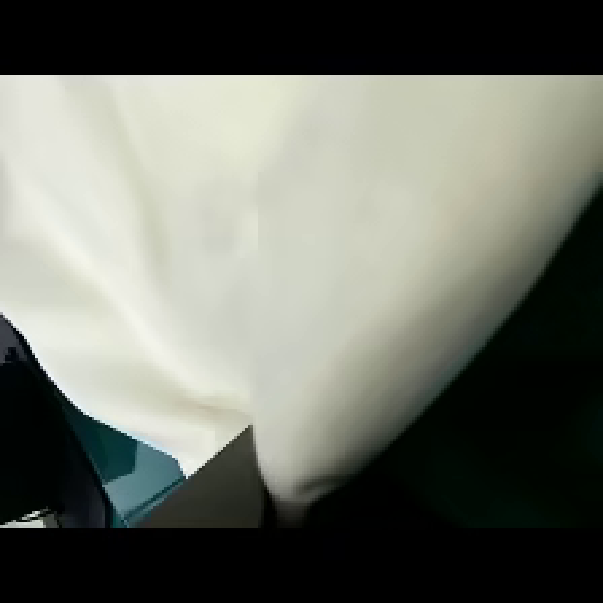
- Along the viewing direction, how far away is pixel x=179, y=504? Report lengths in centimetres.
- About 10.9 cm.
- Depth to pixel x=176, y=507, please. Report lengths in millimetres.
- Somewhere near 109 mm.
